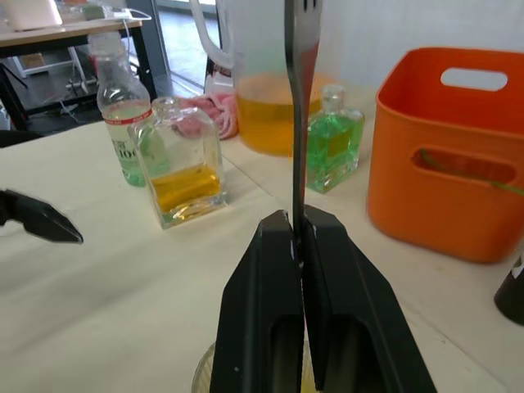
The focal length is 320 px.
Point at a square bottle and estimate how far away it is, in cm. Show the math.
Location: (182, 164)
Edge pixels: (161, 99), (202, 214)
Size in the image = sqrt((202 - 161)^2 + (214 - 99)^2) = 122 px
Actual size ≈ 14.5 cm
Depth = focal length * actual size / size in the image = 320 * 14.5 / 122 = 38.0 cm
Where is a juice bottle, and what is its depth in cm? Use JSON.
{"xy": [124, 119], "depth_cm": 40.7}
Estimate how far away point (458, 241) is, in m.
0.31
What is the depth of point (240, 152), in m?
0.53
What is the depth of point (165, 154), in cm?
35.3
